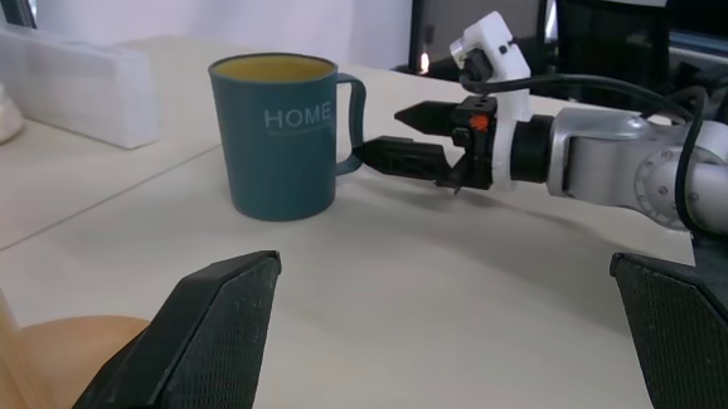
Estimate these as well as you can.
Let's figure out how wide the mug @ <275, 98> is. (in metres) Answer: 0.103 metres
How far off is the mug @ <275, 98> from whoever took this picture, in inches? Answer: 11.7 inches
